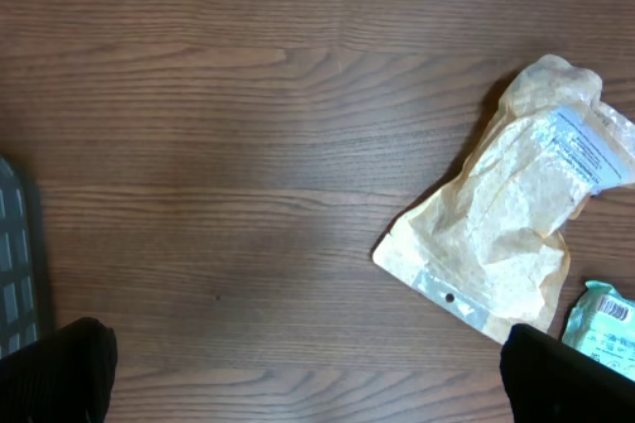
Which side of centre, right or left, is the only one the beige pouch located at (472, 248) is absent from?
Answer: left
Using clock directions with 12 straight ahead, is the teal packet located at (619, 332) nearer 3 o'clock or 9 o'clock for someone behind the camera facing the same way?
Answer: 3 o'clock
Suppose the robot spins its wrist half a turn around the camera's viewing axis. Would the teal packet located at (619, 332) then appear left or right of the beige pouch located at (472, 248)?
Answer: left
